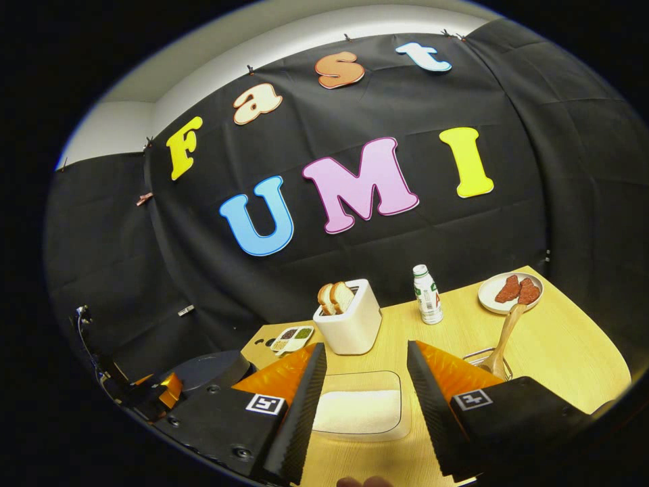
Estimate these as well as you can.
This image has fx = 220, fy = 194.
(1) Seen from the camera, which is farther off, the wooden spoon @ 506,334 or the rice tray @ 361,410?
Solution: The rice tray.
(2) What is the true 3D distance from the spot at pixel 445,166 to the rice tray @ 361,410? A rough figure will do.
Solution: 33 in.
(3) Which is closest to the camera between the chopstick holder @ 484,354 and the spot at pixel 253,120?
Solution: The chopstick holder @ 484,354.
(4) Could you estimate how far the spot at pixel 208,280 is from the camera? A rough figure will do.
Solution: 36 in.
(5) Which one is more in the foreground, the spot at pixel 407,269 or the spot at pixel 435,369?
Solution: The spot at pixel 435,369.
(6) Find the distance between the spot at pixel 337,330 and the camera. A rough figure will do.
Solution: 21 in.
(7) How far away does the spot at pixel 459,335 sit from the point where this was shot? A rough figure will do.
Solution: 17 in.
